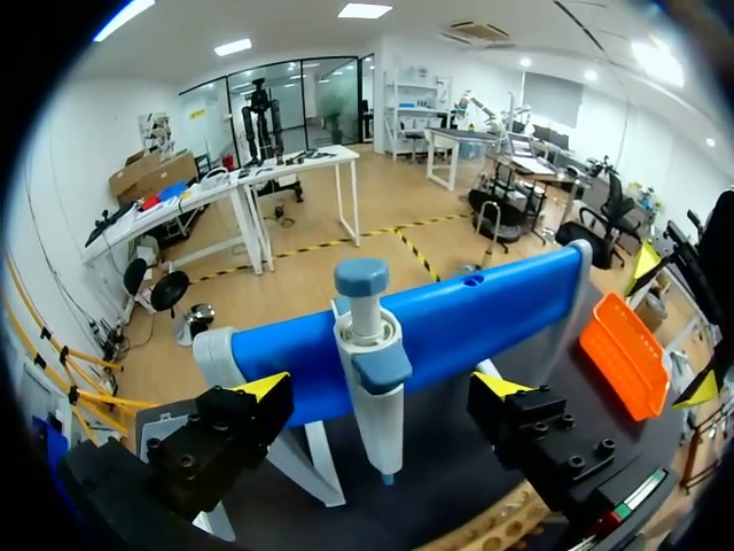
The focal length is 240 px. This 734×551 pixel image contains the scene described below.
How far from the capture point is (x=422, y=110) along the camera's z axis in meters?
3.367

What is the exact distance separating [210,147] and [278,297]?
4.662m

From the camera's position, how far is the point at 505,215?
41.89 inches

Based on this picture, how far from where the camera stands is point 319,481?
6.61 inches

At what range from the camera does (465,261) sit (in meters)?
1.820

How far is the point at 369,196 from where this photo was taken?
267.6 centimetres

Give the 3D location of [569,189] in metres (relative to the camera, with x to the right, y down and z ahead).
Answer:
(3.618, -1.845, 3.300)

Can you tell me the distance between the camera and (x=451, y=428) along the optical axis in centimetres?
30.0

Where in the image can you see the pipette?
(367, 344)

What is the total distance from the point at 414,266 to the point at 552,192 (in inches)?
135.52

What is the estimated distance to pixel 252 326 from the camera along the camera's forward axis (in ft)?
4.483

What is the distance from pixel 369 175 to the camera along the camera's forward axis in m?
3.252

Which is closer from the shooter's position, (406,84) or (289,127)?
(406,84)

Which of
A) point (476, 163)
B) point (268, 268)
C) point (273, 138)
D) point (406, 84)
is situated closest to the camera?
point (268, 268)

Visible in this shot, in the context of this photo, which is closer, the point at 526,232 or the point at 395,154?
the point at 526,232

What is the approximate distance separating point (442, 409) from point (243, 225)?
1.575 metres

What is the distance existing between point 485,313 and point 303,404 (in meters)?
0.119

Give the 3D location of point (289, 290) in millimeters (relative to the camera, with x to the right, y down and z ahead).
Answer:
(-608, 27, 1584)
